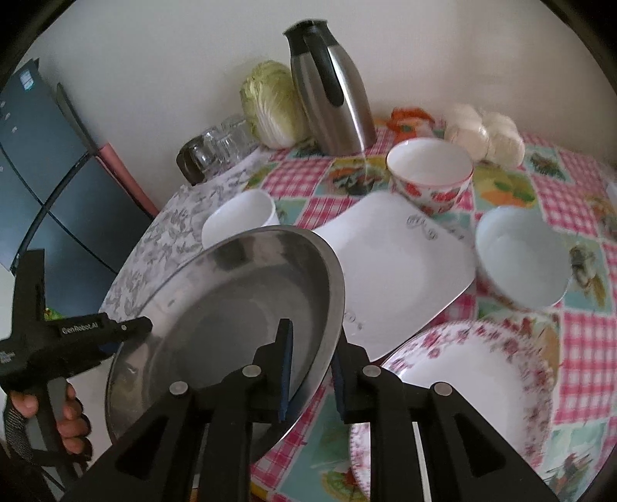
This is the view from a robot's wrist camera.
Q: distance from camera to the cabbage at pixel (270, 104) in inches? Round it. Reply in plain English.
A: Looks like 15 inches.
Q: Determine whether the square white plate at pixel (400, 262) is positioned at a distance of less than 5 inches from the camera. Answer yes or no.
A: no
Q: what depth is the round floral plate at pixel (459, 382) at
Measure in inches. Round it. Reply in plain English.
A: It's roughly 6 inches from the lens.
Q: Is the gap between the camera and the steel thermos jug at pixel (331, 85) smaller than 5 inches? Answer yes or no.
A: no
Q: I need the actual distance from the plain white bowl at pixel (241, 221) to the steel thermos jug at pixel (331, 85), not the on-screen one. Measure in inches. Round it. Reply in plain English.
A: 10 inches or so.
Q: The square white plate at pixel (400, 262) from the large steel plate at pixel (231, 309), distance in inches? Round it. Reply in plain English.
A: Just about 7 inches.
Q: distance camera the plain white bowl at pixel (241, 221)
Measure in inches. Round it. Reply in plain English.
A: The depth is 14 inches.
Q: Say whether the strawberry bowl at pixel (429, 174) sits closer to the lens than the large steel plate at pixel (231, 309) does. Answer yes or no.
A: no
